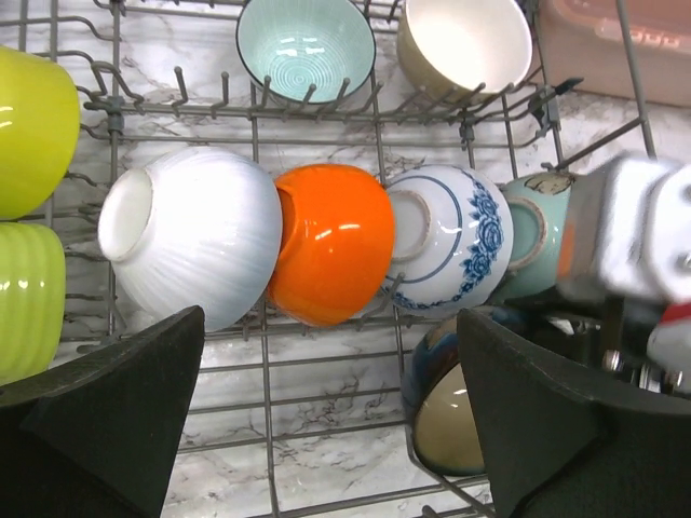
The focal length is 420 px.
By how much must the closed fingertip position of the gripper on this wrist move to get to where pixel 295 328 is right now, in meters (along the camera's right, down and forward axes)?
(-0.039, 0.036, 0.209)

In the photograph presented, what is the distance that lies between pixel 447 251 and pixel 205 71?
292mm

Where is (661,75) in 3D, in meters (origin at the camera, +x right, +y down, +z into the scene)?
(0.324, -0.197, 0.435)

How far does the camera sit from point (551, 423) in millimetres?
80

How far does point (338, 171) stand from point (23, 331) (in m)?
0.207

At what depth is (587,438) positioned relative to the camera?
2.66 inches

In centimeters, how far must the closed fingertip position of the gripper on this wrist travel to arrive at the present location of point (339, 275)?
10.9

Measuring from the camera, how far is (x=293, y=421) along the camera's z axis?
0.350m

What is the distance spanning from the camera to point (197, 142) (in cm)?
38.0

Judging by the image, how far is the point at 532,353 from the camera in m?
0.100

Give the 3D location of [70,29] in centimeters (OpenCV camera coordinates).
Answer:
(-25.0, -21.0, 37.5)

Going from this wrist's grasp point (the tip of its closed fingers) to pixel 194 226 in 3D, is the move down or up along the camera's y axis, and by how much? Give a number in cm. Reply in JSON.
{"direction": "up", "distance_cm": 3.9}

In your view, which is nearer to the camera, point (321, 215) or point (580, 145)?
point (321, 215)

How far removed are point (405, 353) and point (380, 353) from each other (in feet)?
0.077

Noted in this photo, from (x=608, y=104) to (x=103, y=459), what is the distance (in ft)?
1.945

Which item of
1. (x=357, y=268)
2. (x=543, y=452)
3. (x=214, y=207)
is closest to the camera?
(x=543, y=452)

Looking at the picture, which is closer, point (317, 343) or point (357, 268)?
point (357, 268)

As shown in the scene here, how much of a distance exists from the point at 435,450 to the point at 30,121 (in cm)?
30.7

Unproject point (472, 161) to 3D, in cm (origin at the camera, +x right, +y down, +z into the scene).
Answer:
(12.1, -10.1, 41.6)

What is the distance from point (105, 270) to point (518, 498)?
1.133 ft

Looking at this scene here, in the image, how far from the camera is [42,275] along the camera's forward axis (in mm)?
238

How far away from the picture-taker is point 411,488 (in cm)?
35.8

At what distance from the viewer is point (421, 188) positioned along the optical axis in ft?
0.967

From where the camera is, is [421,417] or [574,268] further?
[421,417]

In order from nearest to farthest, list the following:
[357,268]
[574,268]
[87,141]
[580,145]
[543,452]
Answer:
[543,452], [574,268], [357,268], [87,141], [580,145]

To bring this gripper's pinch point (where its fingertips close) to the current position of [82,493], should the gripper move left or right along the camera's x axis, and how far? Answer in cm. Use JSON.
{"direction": "left", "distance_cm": 4.6}

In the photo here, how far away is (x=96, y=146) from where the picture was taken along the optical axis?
356 millimetres
